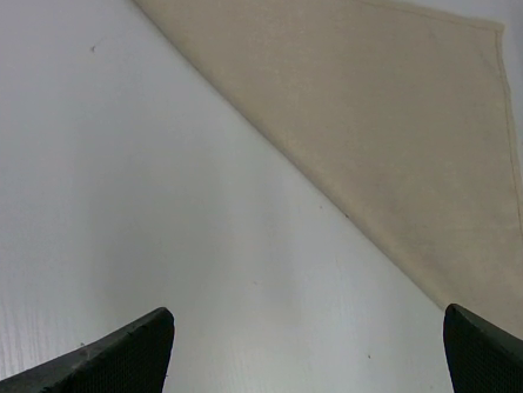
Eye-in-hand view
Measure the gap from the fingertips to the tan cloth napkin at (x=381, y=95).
39.0 centimetres
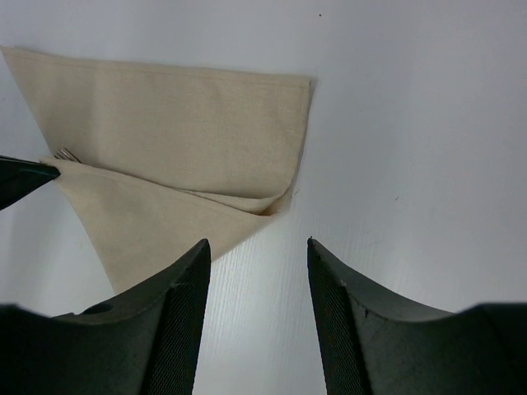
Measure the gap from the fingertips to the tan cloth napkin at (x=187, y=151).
28.1 centimetres
